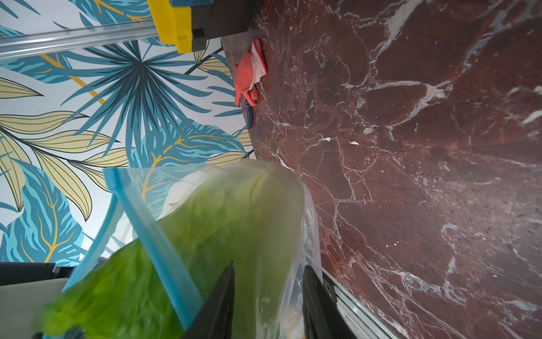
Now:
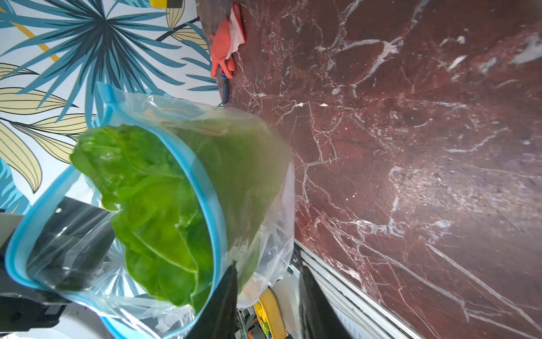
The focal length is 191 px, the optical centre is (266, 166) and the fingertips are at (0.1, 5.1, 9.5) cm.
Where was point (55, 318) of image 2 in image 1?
out of view
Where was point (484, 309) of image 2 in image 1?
out of view
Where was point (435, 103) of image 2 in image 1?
[503, 161]
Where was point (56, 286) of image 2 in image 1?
out of view
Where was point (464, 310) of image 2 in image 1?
out of view
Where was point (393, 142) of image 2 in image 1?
[445, 196]
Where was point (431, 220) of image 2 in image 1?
[505, 297]
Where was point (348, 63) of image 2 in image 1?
[382, 103]
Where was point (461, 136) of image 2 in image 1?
out of view
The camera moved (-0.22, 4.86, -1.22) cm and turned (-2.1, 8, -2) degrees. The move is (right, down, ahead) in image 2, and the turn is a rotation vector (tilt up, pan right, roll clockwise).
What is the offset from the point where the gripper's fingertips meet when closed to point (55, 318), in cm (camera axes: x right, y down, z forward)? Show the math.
In image 1: out of view, so can't triangulate
Estimated depth ≈ 17.5 cm
Right of the camera ≈ -19.4 cm
Down from the camera ≈ 13.0 cm
Offset = (right, down, depth) − fingertips = (-19.4, 13.0, 17.5) − (0.1, 5.1, 9.5) = (-19.5, 7.9, 8.0) cm
Is that point where the fingertips would close? no
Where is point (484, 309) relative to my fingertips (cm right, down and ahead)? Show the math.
In image 1: out of view, so can't triangulate
Estimated depth ≈ 18.3 cm
Right of the camera ≈ 21.0 cm
Down from the camera ≈ 12.8 cm
Offset = (right, down, depth) − fingertips = (21.0, 12.8, 18.3) − (0.1, 5.1, 9.5) = (20.9, 7.7, 8.8) cm
Is that point where the fingertips would close? no
